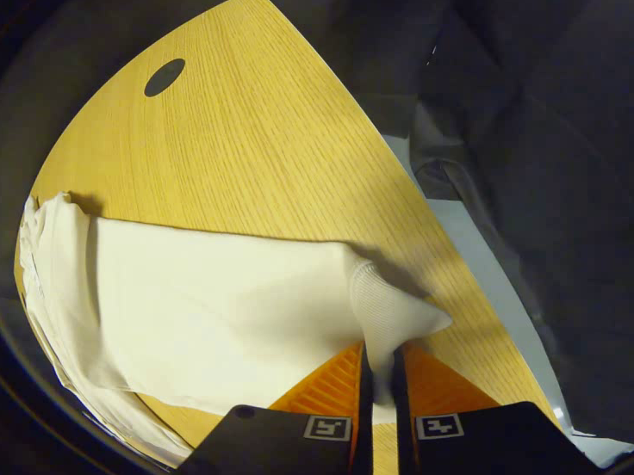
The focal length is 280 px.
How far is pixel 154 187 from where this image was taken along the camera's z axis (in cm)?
20.0

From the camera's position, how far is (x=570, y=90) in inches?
7.67

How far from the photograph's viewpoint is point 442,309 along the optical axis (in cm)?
14.3

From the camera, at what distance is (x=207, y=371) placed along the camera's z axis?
0.557ft

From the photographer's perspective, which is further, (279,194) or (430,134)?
(430,134)

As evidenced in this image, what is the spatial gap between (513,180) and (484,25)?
14.08 inches

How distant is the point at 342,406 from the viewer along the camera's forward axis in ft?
0.276

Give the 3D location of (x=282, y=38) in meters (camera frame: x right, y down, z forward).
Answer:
(-0.047, -0.206, 0.195)

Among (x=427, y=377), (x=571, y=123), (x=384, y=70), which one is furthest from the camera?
(x=384, y=70)

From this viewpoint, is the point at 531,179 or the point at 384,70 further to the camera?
the point at 384,70

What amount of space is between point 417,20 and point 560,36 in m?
0.330

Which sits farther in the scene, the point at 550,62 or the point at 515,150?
the point at 515,150

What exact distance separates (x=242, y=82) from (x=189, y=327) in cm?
21.9

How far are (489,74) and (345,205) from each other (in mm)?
431

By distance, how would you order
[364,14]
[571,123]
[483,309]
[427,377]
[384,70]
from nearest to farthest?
[427,377]
[483,309]
[571,123]
[364,14]
[384,70]

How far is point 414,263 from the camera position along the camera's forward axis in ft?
0.490

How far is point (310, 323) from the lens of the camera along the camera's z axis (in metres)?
0.158

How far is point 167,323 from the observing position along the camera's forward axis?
0.591 feet

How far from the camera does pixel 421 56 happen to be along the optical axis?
490mm

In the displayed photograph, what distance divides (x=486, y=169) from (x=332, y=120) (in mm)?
499

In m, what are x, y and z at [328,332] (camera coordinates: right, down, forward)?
(0.005, 0.064, 0.156)

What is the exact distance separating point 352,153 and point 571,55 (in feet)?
1.113

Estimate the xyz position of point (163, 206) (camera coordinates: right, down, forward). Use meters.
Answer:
(-0.124, -0.024, 0.194)
